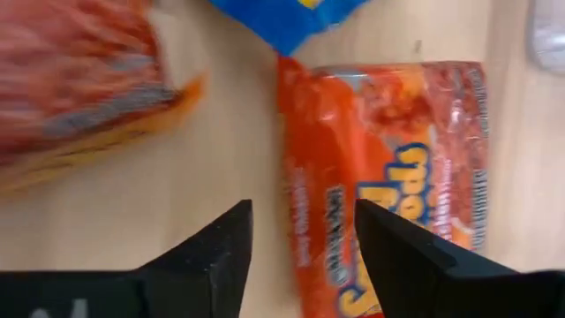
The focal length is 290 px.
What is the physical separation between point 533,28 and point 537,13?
0.01 metres

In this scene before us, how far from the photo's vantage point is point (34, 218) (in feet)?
0.35

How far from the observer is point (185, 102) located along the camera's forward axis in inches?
4.79

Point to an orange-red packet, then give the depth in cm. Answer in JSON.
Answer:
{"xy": [380, 168], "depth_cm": 12.3}

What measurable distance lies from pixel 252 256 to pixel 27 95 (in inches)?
4.26

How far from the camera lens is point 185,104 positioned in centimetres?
12.2

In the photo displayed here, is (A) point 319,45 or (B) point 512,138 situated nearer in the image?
(A) point 319,45

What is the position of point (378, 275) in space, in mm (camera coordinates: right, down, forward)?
(30, 35, 86)

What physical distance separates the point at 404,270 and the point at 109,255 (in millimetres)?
112

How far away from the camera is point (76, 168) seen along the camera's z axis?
0.11 meters

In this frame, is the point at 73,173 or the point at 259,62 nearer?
the point at 73,173

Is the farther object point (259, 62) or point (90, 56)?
point (259, 62)

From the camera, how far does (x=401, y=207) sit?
0.423ft

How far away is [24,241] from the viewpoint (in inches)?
4.12

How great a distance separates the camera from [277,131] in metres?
0.14

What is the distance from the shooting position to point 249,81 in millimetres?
133

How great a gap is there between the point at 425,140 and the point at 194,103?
0.346 feet

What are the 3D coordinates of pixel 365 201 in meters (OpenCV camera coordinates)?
(0.031, 0.015, 0.102)
